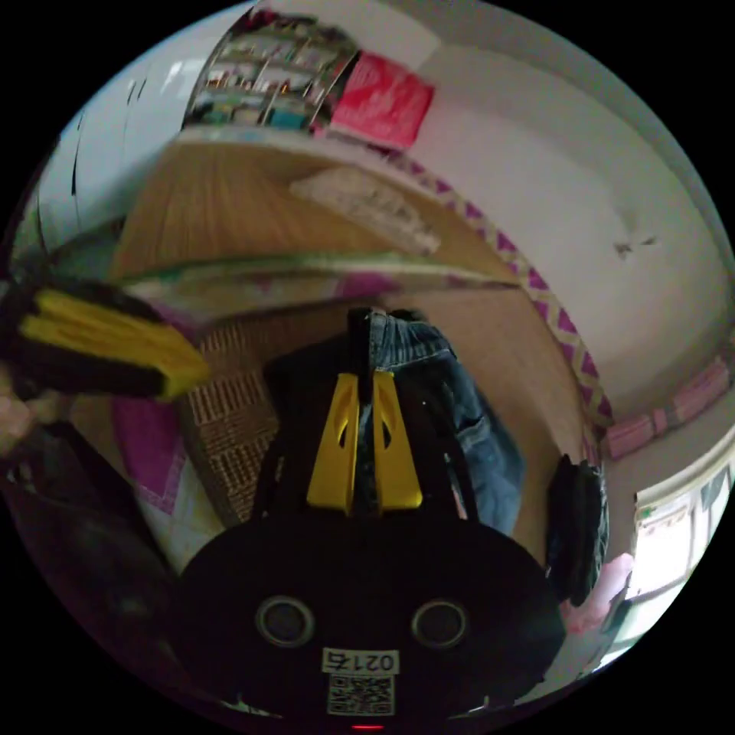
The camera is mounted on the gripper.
How far away does the woven mat seen at (230, 413) sit from the point where this was shot, in cm? No need to be exact. Leave out the unit.
19
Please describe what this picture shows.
A fisheye view of a room shows a black gripper with yellow jaws at a blue denim garment on a wooden-looking surface, with another yellow and black gripper at the left, a pale wall and crowded shelves behind.
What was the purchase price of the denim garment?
The photo cannot show that.
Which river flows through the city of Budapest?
The Danube.
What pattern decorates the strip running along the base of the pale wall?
It has a zigzag pattern of purple triangles with a pale yellowish colour.
The point at (292, 183) closer than the point at (194, 308)? Return a boolean.
False
I'm wondering how far the woven mat seen at (230, 413) is from the point at (553, 421). (in cm) No need to be exact. Leave out the unit.
87
